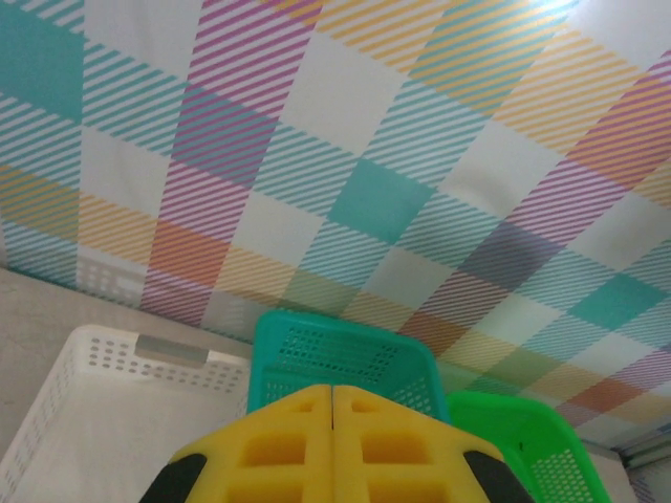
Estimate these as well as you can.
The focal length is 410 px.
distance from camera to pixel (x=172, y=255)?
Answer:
About 51.4 cm
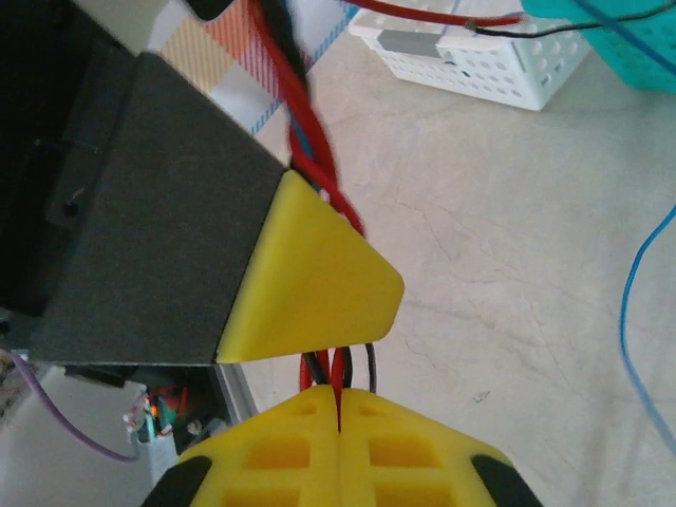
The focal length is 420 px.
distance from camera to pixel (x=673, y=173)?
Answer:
About 25.1 cm
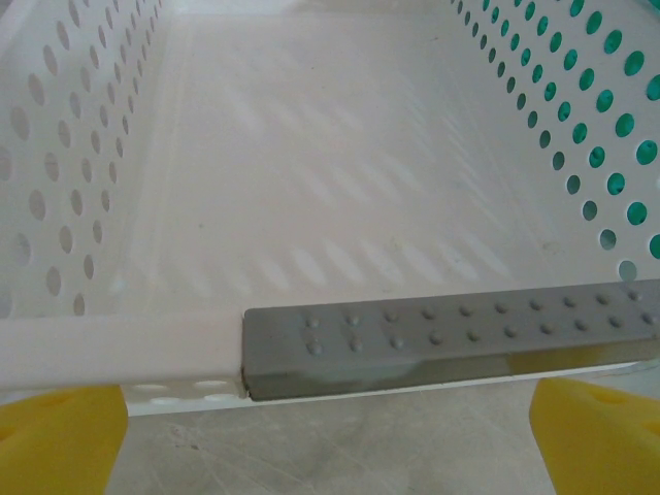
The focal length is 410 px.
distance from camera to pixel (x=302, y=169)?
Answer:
About 19.7 cm
